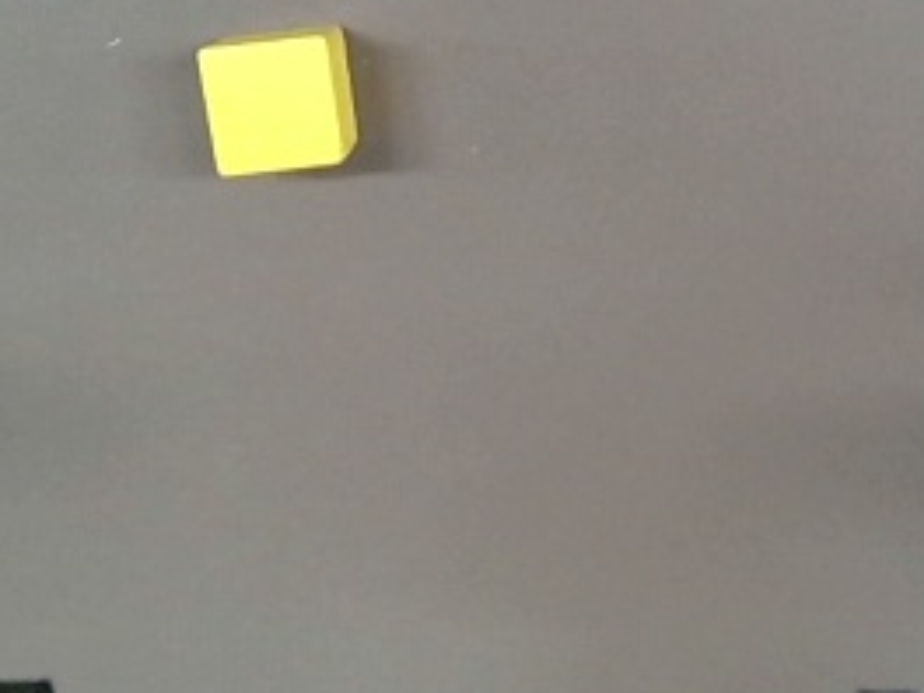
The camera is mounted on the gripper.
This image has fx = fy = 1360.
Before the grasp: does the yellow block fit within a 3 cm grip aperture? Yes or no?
No
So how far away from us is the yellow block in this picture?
About 51.8 cm
